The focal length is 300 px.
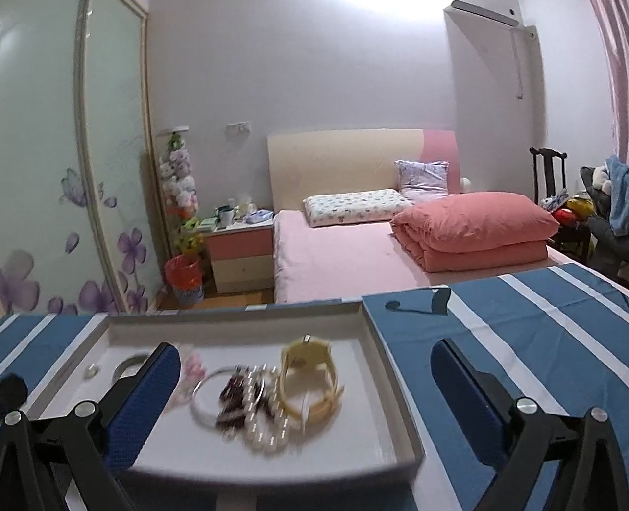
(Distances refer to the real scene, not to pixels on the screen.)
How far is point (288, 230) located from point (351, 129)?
912 mm

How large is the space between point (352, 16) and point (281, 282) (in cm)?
207.4

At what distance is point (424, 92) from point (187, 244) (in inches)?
84.38

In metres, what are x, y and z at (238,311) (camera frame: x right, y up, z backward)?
(-0.086, -0.064, -0.332)

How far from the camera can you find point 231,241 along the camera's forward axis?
6.293 ft

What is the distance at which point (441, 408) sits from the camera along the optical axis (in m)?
0.215

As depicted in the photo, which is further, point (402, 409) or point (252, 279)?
point (252, 279)

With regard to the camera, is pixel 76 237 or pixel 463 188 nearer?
pixel 76 237

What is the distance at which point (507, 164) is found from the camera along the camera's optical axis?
2.282 meters

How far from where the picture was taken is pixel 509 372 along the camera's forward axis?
235 mm

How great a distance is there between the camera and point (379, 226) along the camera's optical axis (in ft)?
5.655

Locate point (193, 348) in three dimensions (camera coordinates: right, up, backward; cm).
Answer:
(-13.5, -10.4, -31.0)

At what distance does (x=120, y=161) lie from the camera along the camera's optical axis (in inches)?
58.98

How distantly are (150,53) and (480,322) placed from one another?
258.6 cm

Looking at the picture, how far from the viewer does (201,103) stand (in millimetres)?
1898

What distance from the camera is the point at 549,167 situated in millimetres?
1853

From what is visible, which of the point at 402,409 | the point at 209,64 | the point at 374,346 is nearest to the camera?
the point at 402,409

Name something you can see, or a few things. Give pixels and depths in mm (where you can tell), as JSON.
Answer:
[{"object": "pearl strand", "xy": [263, 422]}, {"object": "yellow watch", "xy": [312, 380], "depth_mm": 264}, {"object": "thin silver hoop", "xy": [209, 392]}]
